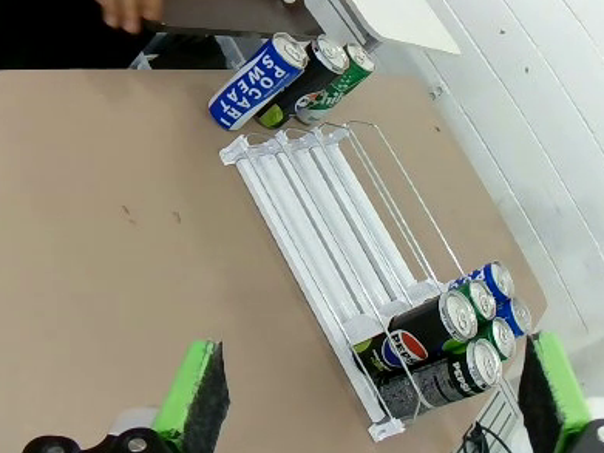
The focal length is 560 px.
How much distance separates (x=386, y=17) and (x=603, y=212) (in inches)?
44.92

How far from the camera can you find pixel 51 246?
0.443 meters

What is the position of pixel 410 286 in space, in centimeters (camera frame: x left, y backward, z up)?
(-15.2, -77.7, -8.6)

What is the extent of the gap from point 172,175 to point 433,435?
456mm

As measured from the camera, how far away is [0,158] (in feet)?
1.444

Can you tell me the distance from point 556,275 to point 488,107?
69.5 cm

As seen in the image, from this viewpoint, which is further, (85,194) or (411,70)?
(411,70)

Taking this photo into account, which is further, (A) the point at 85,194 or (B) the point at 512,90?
(B) the point at 512,90

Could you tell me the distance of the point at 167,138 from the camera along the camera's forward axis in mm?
593

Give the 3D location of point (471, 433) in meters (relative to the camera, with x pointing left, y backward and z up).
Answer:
(-0.315, -0.969, -0.390)

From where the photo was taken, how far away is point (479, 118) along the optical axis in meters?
2.037

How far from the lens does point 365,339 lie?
0.629 m

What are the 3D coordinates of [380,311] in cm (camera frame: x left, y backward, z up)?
(-9.9, -70.0, -10.8)

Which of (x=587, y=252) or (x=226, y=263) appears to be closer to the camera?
(x=226, y=263)

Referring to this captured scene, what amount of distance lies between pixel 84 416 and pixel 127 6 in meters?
0.410

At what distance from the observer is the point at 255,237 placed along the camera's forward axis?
2.038ft

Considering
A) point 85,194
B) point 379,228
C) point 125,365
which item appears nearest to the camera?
point 125,365

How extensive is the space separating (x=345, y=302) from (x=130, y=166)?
0.295 metres

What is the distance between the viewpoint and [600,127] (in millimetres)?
1762

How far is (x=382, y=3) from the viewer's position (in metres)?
1.311

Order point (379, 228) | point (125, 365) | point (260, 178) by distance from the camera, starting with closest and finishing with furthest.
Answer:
1. point (125, 365)
2. point (260, 178)
3. point (379, 228)

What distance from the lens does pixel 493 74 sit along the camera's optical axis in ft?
6.436

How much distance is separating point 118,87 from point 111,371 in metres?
0.308
